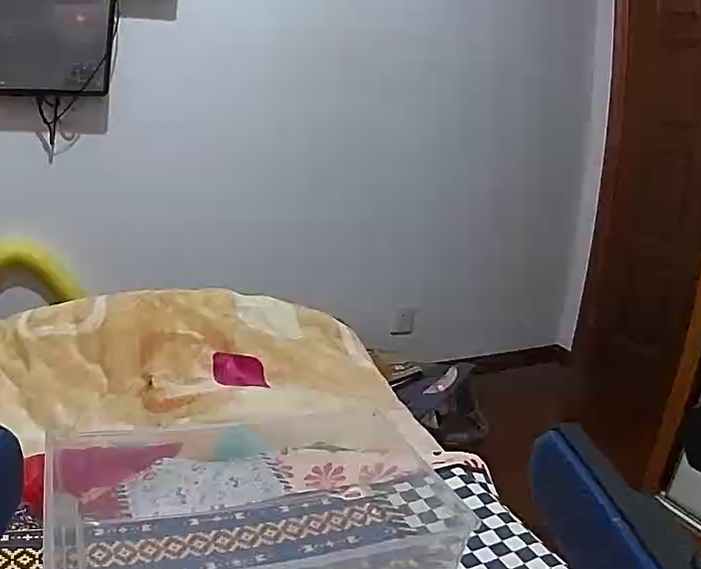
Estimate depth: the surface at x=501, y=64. I'd estimate 6.8 feet.
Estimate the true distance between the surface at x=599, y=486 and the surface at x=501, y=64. It comes to 7.2 feet.
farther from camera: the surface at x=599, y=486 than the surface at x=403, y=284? no
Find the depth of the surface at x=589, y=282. Approximately 8.0 feet.
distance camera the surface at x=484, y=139 It's about 6.9 feet away.
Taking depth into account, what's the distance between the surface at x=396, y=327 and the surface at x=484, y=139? It's about 2.4 feet.
